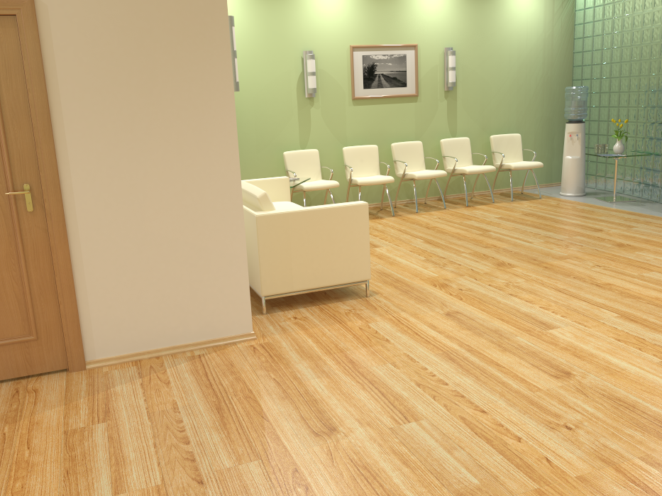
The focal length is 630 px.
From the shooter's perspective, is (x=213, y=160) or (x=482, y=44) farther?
(x=482, y=44)

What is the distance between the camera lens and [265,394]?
3340 millimetres

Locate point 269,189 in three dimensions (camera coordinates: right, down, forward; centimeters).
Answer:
(-63, -60, 644)

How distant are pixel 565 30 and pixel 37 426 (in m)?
8.99

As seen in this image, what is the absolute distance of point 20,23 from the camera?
328 centimetres

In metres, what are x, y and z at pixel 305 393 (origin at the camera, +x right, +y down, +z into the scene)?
(-0.14, 0.77, 3.34)

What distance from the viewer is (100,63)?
3.47m

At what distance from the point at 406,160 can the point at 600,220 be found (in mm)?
2622

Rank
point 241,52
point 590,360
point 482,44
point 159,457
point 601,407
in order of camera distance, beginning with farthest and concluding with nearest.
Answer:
point 482,44
point 241,52
point 590,360
point 601,407
point 159,457

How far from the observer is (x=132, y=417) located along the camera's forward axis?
3.16 meters

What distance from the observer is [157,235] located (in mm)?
3772

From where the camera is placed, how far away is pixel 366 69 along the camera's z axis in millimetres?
8368

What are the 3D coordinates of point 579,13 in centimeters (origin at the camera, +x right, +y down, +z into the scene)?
(367, -347, 930)

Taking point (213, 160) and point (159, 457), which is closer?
point (159, 457)

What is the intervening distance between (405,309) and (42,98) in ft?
8.93

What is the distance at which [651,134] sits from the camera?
818 cm

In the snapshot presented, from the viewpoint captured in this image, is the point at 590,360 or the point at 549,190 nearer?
the point at 590,360

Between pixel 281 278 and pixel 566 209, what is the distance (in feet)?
15.8

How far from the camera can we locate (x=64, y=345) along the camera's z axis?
146 inches

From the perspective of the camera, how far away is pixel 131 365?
3805 mm

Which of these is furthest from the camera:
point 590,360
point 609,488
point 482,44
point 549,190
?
point 549,190

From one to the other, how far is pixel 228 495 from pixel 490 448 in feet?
3.72

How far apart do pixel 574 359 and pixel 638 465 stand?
1.06 meters
